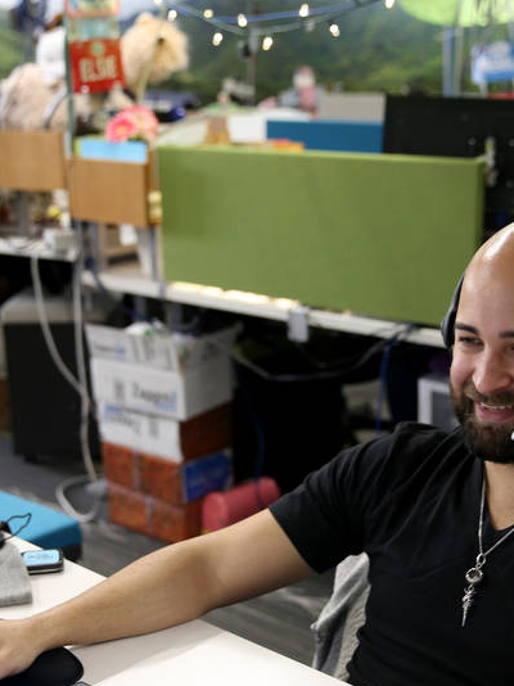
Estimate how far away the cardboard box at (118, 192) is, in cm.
319.9
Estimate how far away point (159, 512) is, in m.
3.381
